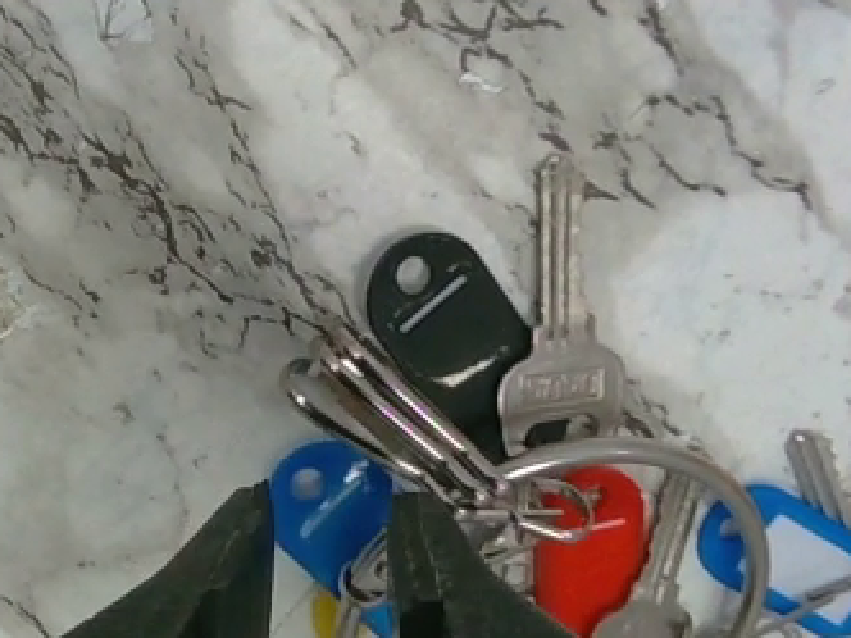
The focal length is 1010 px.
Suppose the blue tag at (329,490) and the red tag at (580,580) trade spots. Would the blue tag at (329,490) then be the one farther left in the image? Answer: No
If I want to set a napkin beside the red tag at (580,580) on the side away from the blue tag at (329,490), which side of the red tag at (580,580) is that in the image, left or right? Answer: Right
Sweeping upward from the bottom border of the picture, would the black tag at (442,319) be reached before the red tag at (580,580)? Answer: No
